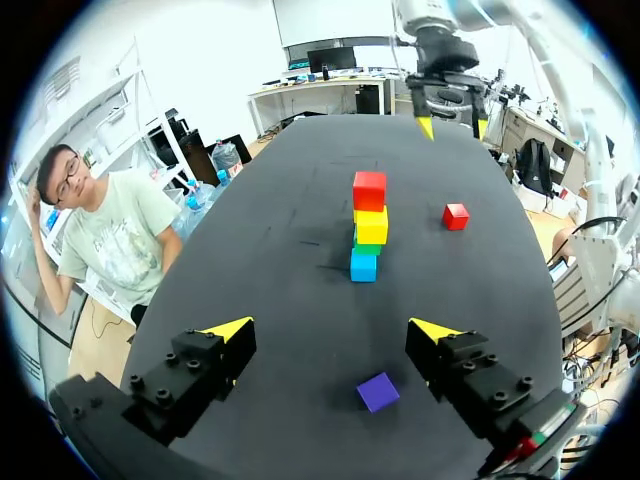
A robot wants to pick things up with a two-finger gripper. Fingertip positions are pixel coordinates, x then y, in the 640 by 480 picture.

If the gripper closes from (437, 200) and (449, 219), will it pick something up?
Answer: No

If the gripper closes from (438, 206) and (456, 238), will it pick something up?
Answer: Yes

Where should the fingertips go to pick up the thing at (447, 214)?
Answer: [[438, 210], [470, 230]]

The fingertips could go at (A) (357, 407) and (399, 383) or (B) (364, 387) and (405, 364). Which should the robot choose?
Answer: A

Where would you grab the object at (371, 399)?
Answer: [[353, 404], [399, 379]]

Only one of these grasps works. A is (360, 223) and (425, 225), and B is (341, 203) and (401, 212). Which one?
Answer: B

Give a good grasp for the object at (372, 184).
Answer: [[343, 212], [397, 216]]

